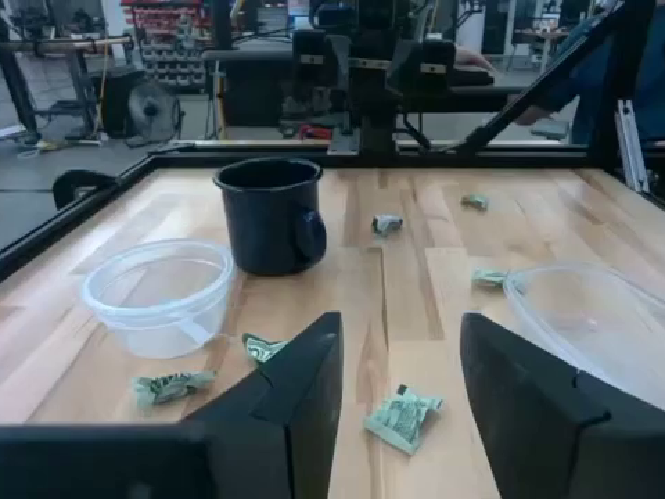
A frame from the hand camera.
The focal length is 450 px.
To land on the mug, should the packet move up or down on screen? -> up
To place the mug at the packet, which direction across the image would it travel, left or right? -> right
How does the mug compare with the packet in distance from the camera? Answer closer or farther. -> farther
